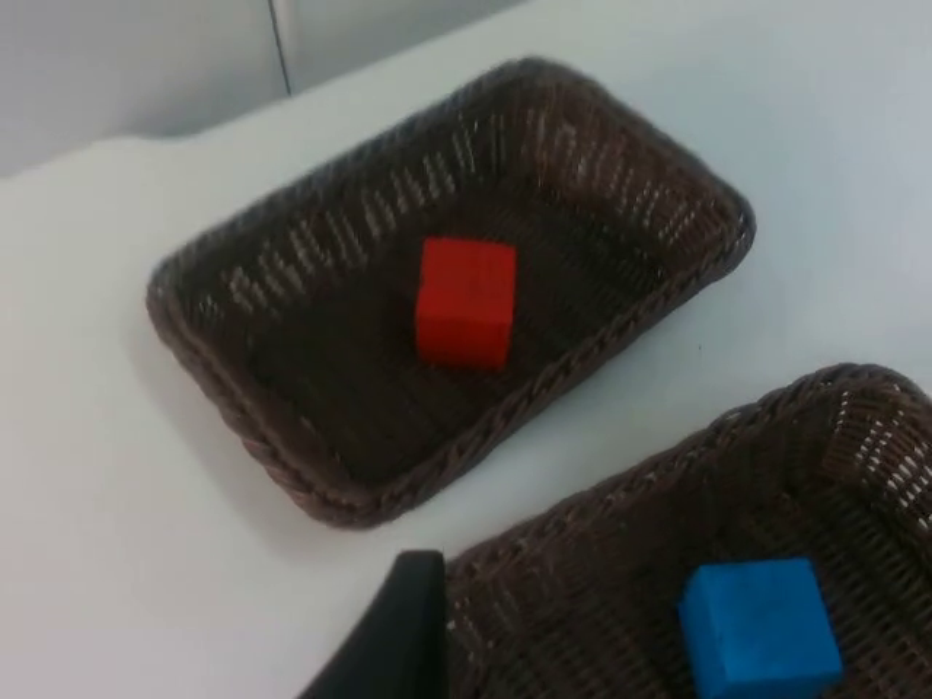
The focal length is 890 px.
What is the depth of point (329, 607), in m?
0.439
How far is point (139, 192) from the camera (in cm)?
58.3
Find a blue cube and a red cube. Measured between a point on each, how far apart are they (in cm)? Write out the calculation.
Blue cube: at (757, 626), depth ≈ 37.4 cm
Red cube: at (466, 302), depth ≈ 45.5 cm
Offset in the image plane ≈ 18.6 cm
Depth offset = 45.5 - 37.4 = 8.1 cm
Total distance = √(offset in the image plane² + depth offset²) = √(18.6² + 8.1²) = 20.3 cm
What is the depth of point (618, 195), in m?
0.542
